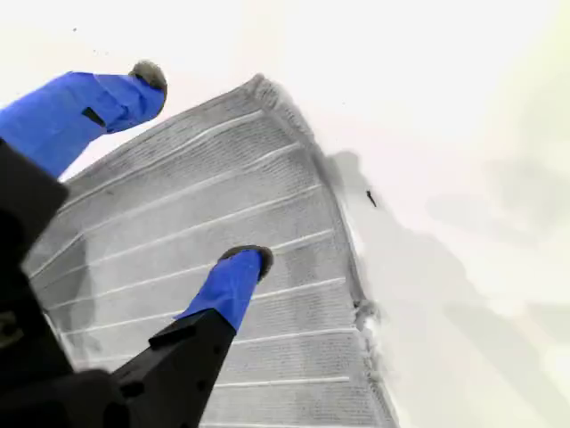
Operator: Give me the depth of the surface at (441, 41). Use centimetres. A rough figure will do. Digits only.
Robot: 16
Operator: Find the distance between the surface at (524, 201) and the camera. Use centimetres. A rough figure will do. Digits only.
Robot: 15
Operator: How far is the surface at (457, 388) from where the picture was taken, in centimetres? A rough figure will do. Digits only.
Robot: 16
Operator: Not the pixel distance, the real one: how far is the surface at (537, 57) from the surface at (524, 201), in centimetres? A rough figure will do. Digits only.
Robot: 5
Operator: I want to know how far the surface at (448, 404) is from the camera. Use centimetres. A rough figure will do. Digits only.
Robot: 16
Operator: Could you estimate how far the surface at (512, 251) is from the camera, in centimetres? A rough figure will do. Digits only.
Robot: 15
